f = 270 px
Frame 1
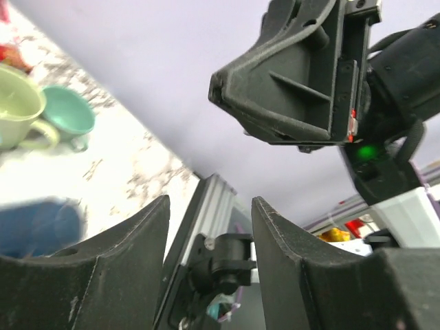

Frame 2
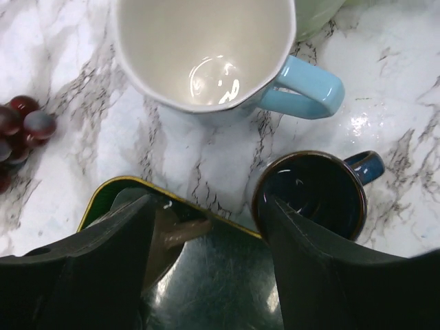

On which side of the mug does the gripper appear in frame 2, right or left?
left
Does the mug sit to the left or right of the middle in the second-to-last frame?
left
